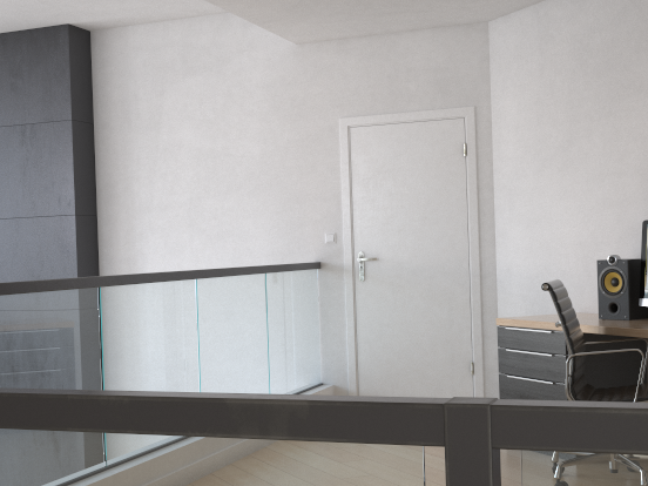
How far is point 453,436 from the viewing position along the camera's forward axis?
1200mm

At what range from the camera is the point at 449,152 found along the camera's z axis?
24.0 feet

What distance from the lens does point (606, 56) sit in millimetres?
6183

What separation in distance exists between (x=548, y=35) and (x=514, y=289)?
1653mm

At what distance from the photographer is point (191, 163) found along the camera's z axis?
7.97 metres

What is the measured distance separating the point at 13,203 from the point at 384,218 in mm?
2970

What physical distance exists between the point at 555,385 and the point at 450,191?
1.99 meters

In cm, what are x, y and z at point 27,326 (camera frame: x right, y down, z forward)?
(-122, 35, 423)

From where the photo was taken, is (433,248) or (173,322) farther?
(433,248)

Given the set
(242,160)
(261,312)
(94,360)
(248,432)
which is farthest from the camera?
(242,160)

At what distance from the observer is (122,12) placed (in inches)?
302

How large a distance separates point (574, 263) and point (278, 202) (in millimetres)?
2286

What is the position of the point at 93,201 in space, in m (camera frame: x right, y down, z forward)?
(-1.84, -0.33, 8.20)

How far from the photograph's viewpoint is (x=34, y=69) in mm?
8055

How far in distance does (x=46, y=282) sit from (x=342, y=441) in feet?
10.8

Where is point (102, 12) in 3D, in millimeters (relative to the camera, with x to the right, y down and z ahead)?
(-1637, -1706, 7643)

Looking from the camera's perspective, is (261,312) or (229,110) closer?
(261,312)

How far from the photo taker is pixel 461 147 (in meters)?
7.28

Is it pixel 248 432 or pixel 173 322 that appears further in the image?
pixel 173 322

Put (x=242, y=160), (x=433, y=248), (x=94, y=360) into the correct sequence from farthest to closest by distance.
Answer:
(x=242, y=160), (x=433, y=248), (x=94, y=360)

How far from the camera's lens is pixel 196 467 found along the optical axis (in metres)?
1.34

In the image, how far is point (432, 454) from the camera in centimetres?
594

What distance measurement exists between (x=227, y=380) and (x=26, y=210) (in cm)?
290
